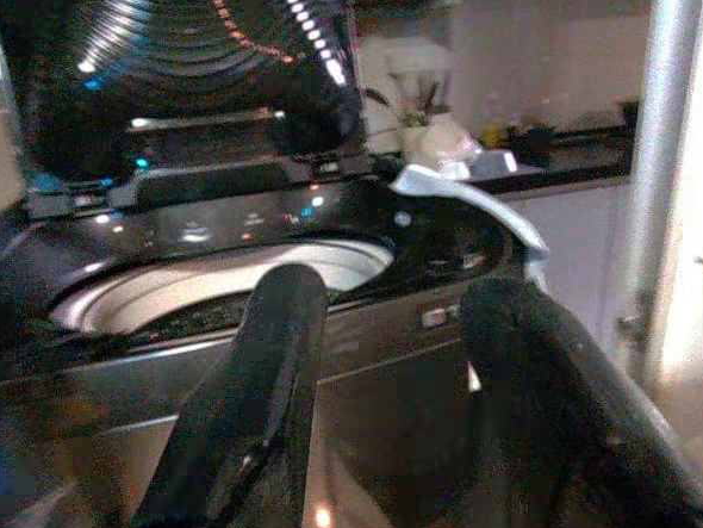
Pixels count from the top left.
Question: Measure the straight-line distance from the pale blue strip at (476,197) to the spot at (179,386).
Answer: 31.5 cm

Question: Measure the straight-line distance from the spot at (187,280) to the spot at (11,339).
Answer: 38.0 cm

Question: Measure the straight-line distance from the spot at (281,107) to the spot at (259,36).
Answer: 8.9 cm

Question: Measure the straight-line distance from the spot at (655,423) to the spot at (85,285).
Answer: 69.8 cm

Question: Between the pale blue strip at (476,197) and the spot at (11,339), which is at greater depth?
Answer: the pale blue strip at (476,197)

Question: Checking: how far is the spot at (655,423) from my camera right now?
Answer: 6.1 cm

